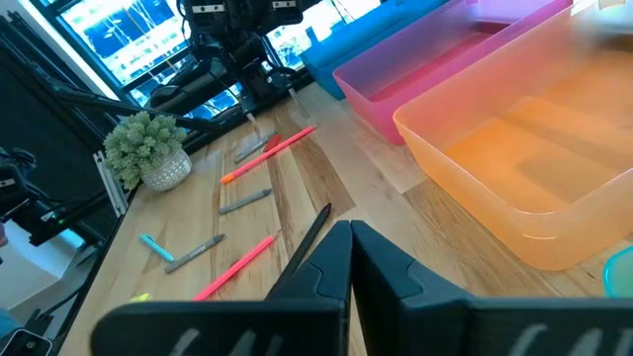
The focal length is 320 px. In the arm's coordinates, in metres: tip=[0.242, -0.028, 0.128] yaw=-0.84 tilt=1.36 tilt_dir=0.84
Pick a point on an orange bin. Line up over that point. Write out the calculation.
Orange bin: at (517, 132)
Going straight down, the gripper lands: below the image
Gap right in the image: about 0.135 m
Gap up in the image: about 0.209 m
Image right, in the arm's axes = (cos(yaw), sin(yaw)) = (cos(-0.84), sin(-0.84)) = (0.667, -0.745)
Image up, in the arm's axes = (-sin(yaw), cos(yaw)) = (0.745, 0.667)
Move = gap right * image right + gap up * image up = 0.135 * (0.667, -0.745) + 0.209 * (0.745, 0.667) = (0.246, 0.039) m
Target = tip + move = (0.242, -0.028) + (0.246, 0.039) = (0.488, 0.011) m
Distance to move = sqrt(0.246^2 + 0.039^2) = 0.249 m
Lined up to begin with (within 0.02 m)? 0.249 >= 0.02, so no
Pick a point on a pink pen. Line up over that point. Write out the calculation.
Pink pen: at (267, 241)
Going straight down, the gripper lands: below the image
Gap right in the image: about -0.149 m
Gap up in the image: about 0.180 m
Image right, in the arm's axes = (cos(yaw), sin(yaw)) = (cos(-0.84), sin(-0.84)) = (0.667, -0.745)
Image up, in the arm's axes = (-sin(yaw), cos(yaw)) = (0.745, 0.667)
Move = gap right * image right + gap up * image up = -0.149 * (0.667, -0.745) + 0.180 * (0.745, 0.667) = (0.035, 0.231) m
Target = tip + move = (0.242, -0.028) + (0.035, 0.231) = (0.277, 0.203) m
Distance to move = sqrt(0.035^2 + 0.231^2) = 0.234 m
Lined up to begin with (within 0.02 m)? 0.234 >= 0.02, so no
